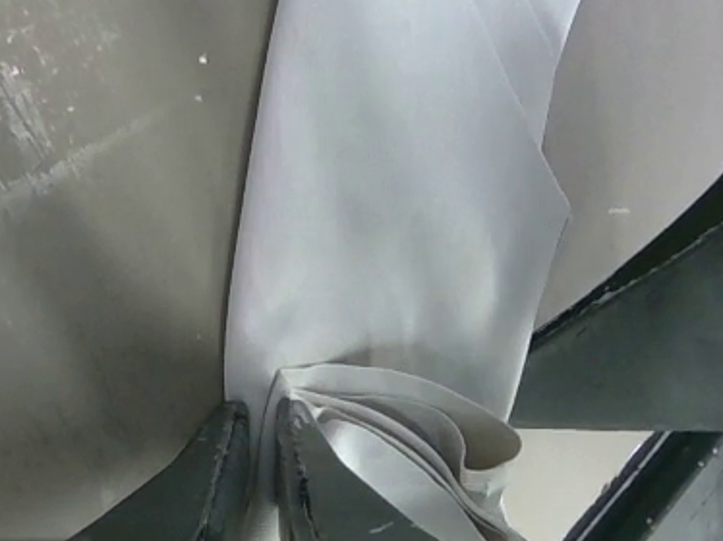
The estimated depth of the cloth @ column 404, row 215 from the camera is 16cm.
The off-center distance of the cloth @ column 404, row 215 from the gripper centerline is 3cm right.
